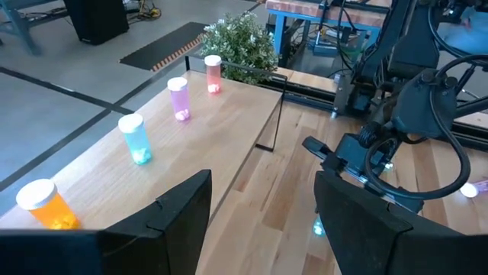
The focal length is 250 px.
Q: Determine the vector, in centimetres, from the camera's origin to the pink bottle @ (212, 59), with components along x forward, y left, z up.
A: (40.4, 5.5, 13.0)
